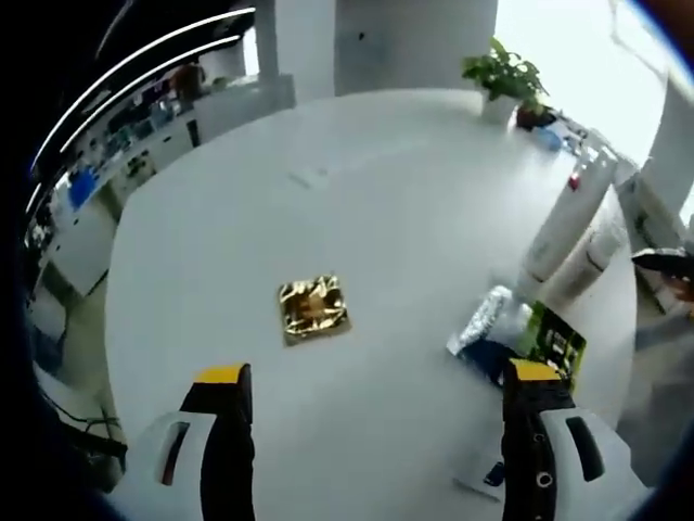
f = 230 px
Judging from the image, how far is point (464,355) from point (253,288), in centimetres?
22 cm
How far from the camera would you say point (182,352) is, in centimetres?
17 cm
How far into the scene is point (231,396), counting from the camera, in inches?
3 in
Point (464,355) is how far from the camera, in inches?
7 in
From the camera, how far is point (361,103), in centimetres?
68 cm
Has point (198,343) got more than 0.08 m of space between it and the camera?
yes
